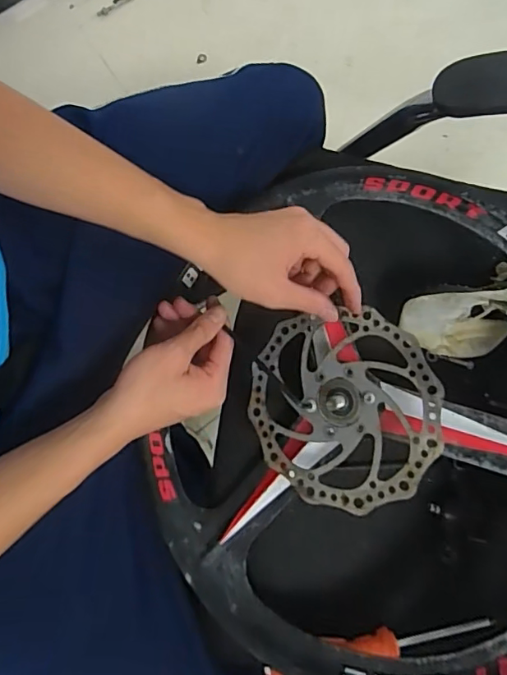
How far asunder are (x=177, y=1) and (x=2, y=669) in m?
1.040

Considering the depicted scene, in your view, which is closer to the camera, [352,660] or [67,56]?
[352,660]

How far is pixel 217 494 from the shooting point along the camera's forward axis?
51.2cm

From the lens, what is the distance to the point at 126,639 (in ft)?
1.677

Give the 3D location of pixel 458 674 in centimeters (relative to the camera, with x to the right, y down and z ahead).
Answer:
(14.1, 22.1, 42.6)

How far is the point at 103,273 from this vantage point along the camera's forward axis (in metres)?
0.449

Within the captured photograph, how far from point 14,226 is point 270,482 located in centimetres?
31.7

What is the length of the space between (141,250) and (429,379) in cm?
26.5

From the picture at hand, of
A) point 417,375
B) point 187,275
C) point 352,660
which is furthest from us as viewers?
point 187,275

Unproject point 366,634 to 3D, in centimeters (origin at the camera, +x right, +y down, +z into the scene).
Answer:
(9.3, 23.6, 50.7)

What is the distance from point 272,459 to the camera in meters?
0.451

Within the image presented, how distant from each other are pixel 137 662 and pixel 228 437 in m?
0.192

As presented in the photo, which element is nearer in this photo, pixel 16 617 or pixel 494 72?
pixel 494 72

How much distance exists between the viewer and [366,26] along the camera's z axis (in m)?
0.886

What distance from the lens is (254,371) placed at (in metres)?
0.452

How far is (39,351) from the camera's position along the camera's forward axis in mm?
445

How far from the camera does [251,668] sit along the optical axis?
52.0 centimetres

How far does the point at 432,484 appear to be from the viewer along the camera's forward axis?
1.717 feet

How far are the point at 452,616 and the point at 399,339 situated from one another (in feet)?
0.856

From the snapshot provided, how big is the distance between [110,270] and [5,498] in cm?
18.8

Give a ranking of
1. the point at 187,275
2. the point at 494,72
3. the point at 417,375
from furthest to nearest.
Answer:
the point at 187,275
the point at 417,375
the point at 494,72

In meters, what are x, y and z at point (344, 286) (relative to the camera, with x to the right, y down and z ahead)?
(0.072, -0.046, 0.403)

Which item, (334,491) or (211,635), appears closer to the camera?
(334,491)
